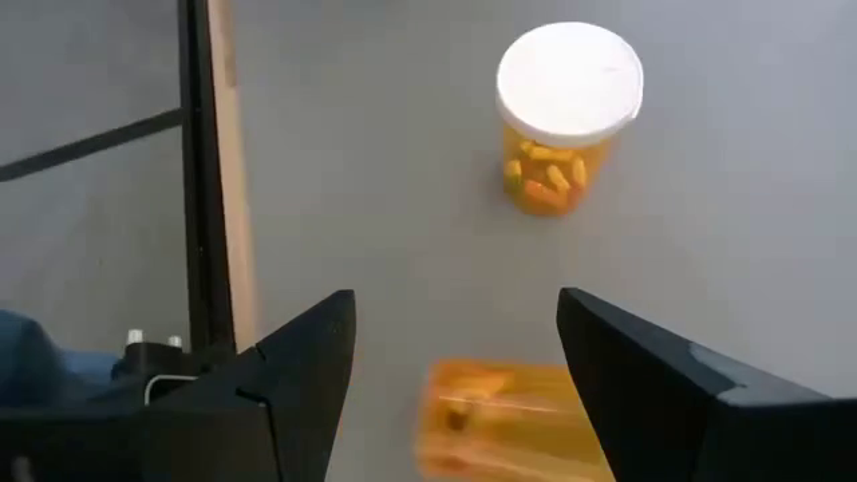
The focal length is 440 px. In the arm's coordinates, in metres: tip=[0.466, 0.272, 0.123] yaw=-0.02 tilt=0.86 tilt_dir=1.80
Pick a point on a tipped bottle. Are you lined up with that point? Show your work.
Tipped bottle: pixel (502, 422)
Spot straight below the gripper: (500, 362)
Offset right in the picture ≈ 0.001 m
Offset up in the picture ≈ -0.023 m
Picture right, in the arm's axes = (cos(yaw), sin(yaw)) = (cos(-0.02), sin(-0.02)) = (1.000, -0.020)
Picture up, in the arm's axes = (-sin(yaw), cos(yaw)) = (0.020, 1.000)
Move = offset right × picture right + offset up × picture up = 0.001 × (1.000, -0.020) + (-0.023) × (0.020, 1.000) = (0.001, -0.023) m
Goal = tip + move = (0.466, 0.272) + (0.001, -0.023) = (0.467, 0.249) m
Length of the move = √(0.001² + (-0.023)²) = 0.023 m
Lined up (within 0.02 m)? 0.023 ≥ 0.02, so no
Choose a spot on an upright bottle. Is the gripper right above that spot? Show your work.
Upright bottle: pixel (565, 107)
Spot straight below the gripper: (500, 362)
Offset right in the picture ≈ 0.032 m
Offset up in the picture ≈ 0.059 m
Picture right, in the arm's axes = (cos(yaw), sin(yaw)) = (cos(-0.02), sin(-0.02)) = (1.000, -0.020)
Picture up, in the arm's axes = (-sin(yaw), cos(yaw)) = (0.020, 1.000)
Move = offset right × picture right + offset up × picture up = 0.032 × (1.000, -0.020) + 0.059 × (0.020, 1.000) = (0.033, 0.058) m
Goal = tip + move = (0.466, 0.272) + (0.033, 0.058) = (0.499, 0.330) m
Length of the move = √(0.033² + 0.058²) = 0.067 m
Lined up (within 0.02 m)? 0.067 ≥ 0.02, so no
